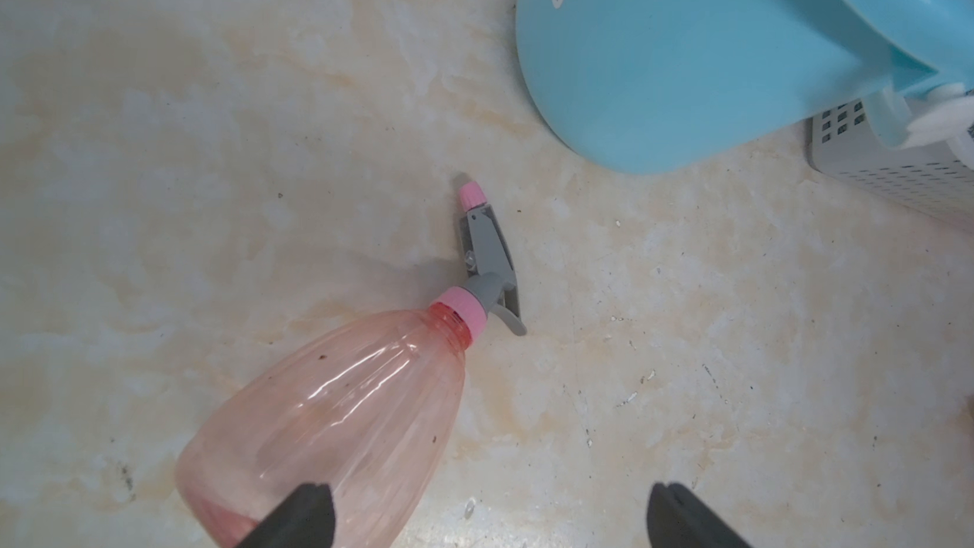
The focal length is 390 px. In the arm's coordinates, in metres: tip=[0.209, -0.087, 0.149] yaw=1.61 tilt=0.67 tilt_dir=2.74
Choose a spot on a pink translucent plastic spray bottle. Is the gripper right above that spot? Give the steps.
Pink translucent plastic spray bottle: at (389, 403)
Where the gripper would land: (398, 392)
Gap right in the picture ~ -0.012 m
Gap up in the picture ~ 0.004 m
Picture right, in the arm's axes = (cos(yaw), sin(yaw)) = (cos(1.61), sin(1.61)) = (-0.039, 0.999)
Picture up, in the arm's axes = (-sin(yaw), cos(yaw)) = (-0.999, -0.039)
Move = gap right * picture right + gap up * picture up = -0.012 * (-0.039, 0.999) + 0.004 * (-0.999, -0.039) = (-0.004, -0.012) m
New position = tip + move = (0.209, -0.087) + (-0.004, -0.012) = (0.205, -0.099) m
Length of the move = sqrt((-0.004)**2 + (-0.012)**2) = 0.013 m
Lined up (within 0.02 m)? 0.013 < 0.02, so yes
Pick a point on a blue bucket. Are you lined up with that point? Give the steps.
Blue bucket: at (709, 17)
Where the gripper would land: (398, 392)
Gap right in the picture ~ 0.087 m
Gap up in the picture ~ 0.137 m
Picture right, in the arm's axes = (cos(yaw), sin(yaw)) = (cos(1.61), sin(1.61)) = (-0.039, 0.999)
Picture up, in the arm's axes = (-sin(yaw), cos(yaw)) = (-0.999, -0.039)
Move = gap right * picture right + gap up * picture up = 0.087 * (-0.039, 0.999) + 0.137 * (-0.999, -0.039) = (-0.140, 0.082) m
New position = tip + move = (0.209, -0.087) + (-0.140, 0.082) = (0.069, -0.005) m
Length of the move = sqrt((-0.140)**2 + 0.082**2) = 0.162 m
Lined up (within 0.02 m)? 0.162 >= 0.02, so no
